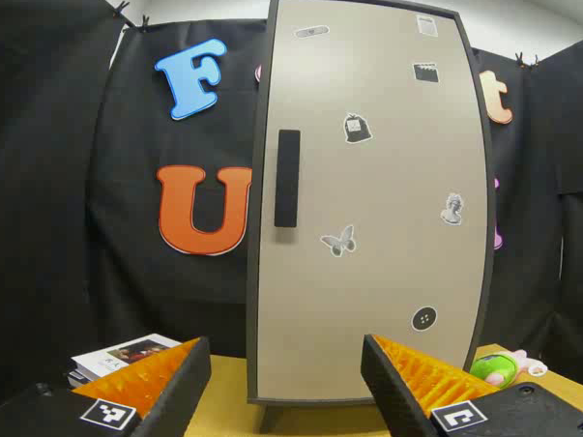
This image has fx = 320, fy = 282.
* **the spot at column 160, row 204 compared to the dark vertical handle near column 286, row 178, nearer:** the dark vertical handle near column 286, row 178
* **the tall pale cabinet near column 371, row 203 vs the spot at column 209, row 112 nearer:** the tall pale cabinet near column 371, row 203
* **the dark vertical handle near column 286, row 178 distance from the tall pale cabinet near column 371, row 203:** 4.9 in
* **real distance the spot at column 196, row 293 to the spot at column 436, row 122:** 29.5 in
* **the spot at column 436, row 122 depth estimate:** 16.4 in
